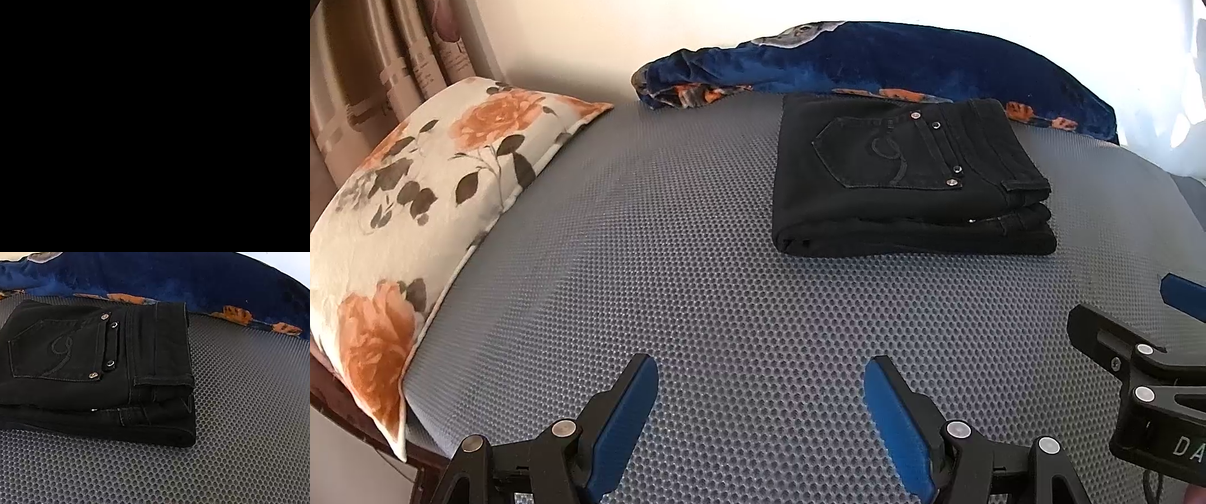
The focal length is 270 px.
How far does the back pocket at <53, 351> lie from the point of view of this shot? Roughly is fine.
11 in
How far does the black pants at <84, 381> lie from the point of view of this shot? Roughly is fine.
10 in
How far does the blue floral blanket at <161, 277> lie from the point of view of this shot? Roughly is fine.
16 in
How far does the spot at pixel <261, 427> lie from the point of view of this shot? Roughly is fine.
11 in
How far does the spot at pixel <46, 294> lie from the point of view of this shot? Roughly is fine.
18 in
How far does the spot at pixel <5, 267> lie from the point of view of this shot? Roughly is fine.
17 in
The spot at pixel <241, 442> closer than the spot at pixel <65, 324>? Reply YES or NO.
YES
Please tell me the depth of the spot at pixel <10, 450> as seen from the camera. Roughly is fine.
9 in
